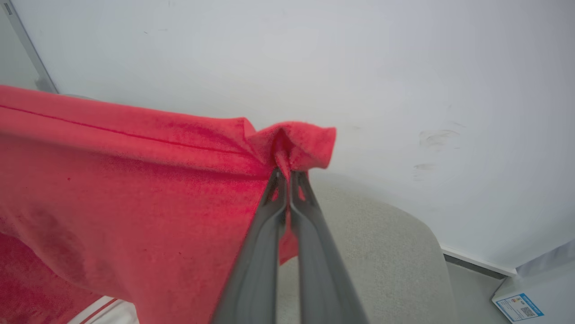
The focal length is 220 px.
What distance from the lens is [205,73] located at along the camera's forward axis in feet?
2.033

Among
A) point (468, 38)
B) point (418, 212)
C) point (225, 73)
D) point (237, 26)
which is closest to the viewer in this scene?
point (468, 38)

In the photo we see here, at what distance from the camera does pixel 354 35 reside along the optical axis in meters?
0.451

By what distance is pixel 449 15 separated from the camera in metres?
0.380

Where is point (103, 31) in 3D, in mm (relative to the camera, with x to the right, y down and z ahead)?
(-542, -384, 626)

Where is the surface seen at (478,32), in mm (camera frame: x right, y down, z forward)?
(351, -234, 381)

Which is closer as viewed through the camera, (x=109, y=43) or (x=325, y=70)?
(x=325, y=70)

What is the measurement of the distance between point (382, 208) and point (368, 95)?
0.264 m

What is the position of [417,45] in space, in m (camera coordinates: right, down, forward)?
(0.263, -0.229, 0.427)

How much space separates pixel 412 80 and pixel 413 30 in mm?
100

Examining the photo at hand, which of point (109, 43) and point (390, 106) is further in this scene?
point (109, 43)

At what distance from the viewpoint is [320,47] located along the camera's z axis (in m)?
0.485

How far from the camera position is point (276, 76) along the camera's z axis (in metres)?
0.561

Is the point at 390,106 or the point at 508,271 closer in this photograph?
the point at 390,106

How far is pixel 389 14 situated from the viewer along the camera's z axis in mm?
408

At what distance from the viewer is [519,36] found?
14.29 inches

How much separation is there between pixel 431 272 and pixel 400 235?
7.9 centimetres

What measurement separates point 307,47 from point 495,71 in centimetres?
37.9

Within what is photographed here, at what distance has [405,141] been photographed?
1.869ft

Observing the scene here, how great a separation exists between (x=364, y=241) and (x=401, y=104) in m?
0.327

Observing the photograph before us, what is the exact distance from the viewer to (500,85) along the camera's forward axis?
42.2 centimetres

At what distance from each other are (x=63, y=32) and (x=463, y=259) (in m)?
1.569

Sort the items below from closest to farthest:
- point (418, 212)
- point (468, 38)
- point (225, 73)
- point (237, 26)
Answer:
point (468, 38) < point (237, 26) < point (225, 73) < point (418, 212)
